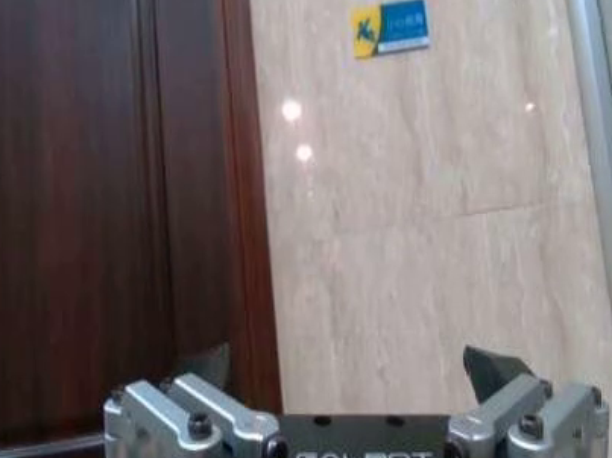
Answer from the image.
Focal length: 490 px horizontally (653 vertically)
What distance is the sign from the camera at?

80.3 cm.

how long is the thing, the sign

12.4 cm.

